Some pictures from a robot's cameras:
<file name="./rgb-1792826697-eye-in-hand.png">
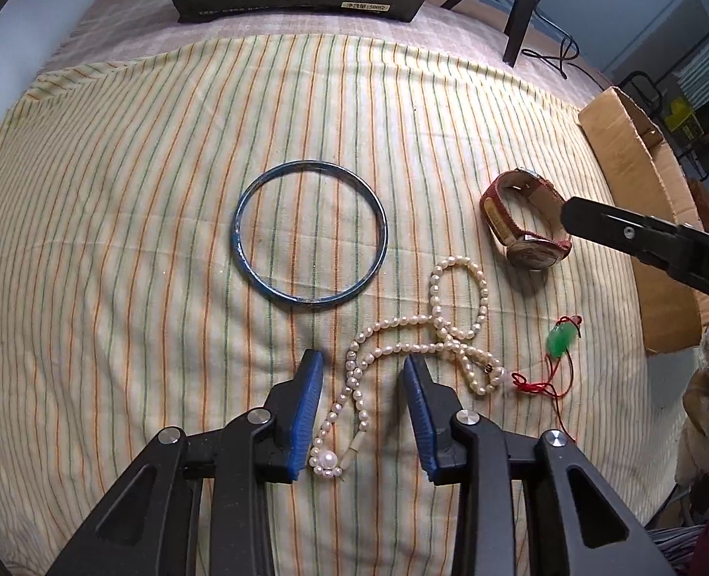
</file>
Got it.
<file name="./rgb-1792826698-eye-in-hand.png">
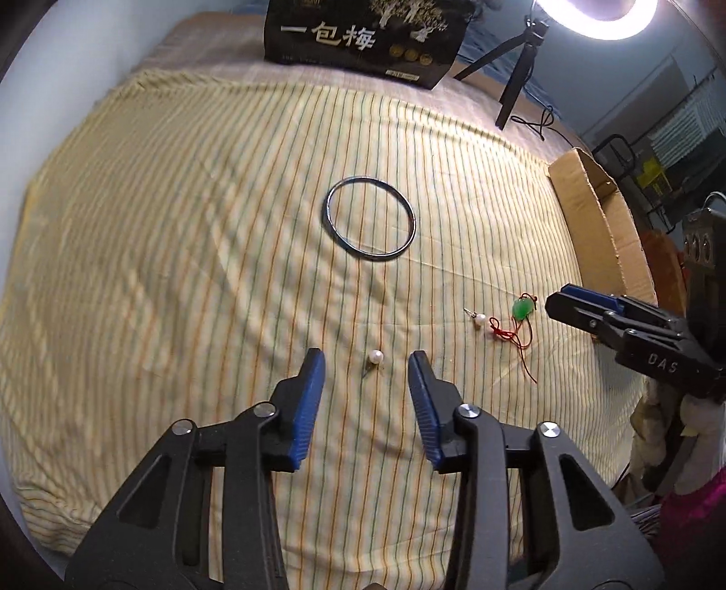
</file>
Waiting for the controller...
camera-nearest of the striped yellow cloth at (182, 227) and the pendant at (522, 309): the striped yellow cloth
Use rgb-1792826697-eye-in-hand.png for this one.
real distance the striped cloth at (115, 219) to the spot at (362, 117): 0.14 m
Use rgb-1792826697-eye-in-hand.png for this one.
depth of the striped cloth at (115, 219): 0.11 m
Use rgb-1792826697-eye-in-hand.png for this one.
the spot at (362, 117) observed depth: 0.15 m
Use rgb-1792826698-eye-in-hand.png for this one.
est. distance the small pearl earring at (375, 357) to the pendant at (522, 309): 0.14 m
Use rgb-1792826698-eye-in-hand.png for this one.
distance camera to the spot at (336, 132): 0.22 m
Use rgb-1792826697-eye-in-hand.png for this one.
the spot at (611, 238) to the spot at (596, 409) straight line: 0.12 m
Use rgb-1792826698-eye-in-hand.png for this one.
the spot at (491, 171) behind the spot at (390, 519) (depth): 0.14 m
